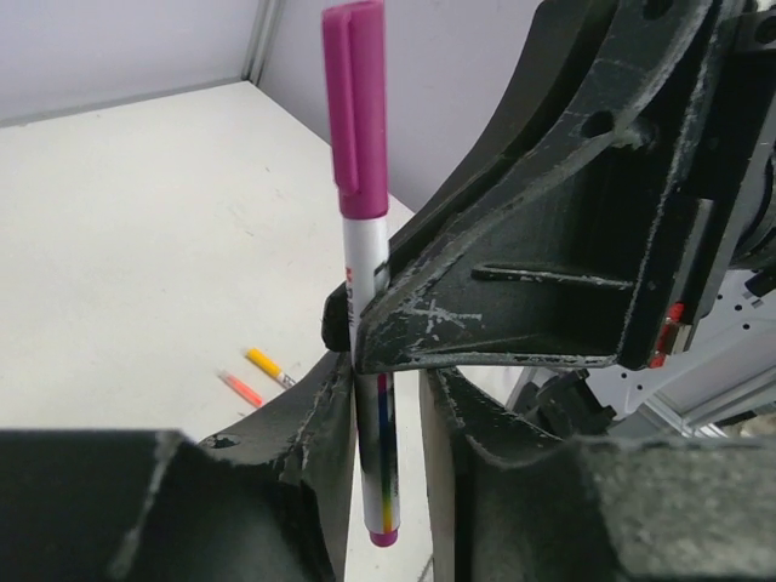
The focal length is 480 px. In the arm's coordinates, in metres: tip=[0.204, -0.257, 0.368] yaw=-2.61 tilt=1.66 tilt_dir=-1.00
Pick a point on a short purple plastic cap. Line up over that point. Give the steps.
Short purple plastic cap: pixel (354, 27)
Where the gripper would land: (388, 353)
Gap right in the picture ~ -0.044 m
Gap up in the picture ~ 0.000 m
Picture right, in the arm's axes = (cos(yaw), sin(yaw)) = (cos(-2.61), sin(-2.61)) = (-0.862, -0.507)
Picture up, in the arm's axes = (-sin(yaw), cos(yaw)) = (0.507, -0.862)
Move = gap right * picture right + gap up * picture up = -0.044 * (-0.862, -0.507) + 0.000 * (0.507, -0.862) = (0.038, 0.022) m
Goal = tip + move = (0.204, -0.257) + (0.038, 0.022) = (0.242, -0.235) m
Length of the move = sqrt(0.038**2 + 0.022**2) = 0.044 m
Lined up already (within 0.02 m)? 0.044 >= 0.02, so no
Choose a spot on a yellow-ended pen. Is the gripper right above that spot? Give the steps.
Yellow-ended pen: pixel (270, 369)
Where the gripper would land: (388, 353)
Gap right in the picture ~ 0.004 m
Gap up in the picture ~ 0.217 m (measured in the arm's xy plane; from this camera angle, the point appears below the landing spot)
Picture right, in the arm's axes = (cos(yaw), sin(yaw)) = (cos(-2.61), sin(-2.61)) = (-0.862, -0.507)
Picture up, in the arm's axes = (-sin(yaw), cos(yaw)) = (0.507, -0.862)
Move = gap right * picture right + gap up * picture up = 0.004 * (-0.862, -0.507) + 0.217 * (0.507, -0.862) = (0.107, -0.189) m
Goal = tip + move = (0.204, -0.257) + (0.107, -0.189) = (0.311, -0.446) m
Length of the move = sqrt(0.107**2 + (-0.189)**2) = 0.217 m
Lined up (within 0.02 m)? 0.217 >= 0.02, so no
